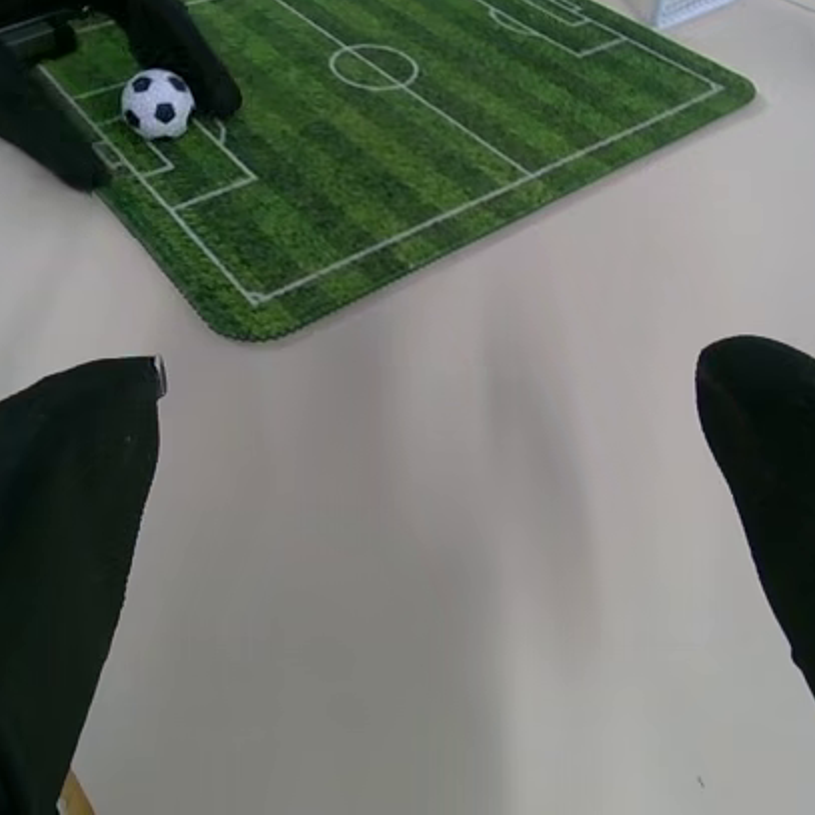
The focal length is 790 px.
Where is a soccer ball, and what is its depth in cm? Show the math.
Position in the image: (157, 95)
Edges: (123, 105), (193, 105)
Size in the image = 193 - 123 = 70 px
Physical size ≈ 2.2 cm
Distance = focal length * physical size / size in the image = 790 * 2.2 / 70 = 24.8 cm
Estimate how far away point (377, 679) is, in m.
0.145
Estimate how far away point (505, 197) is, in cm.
24.5
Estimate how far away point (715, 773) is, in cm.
13.5
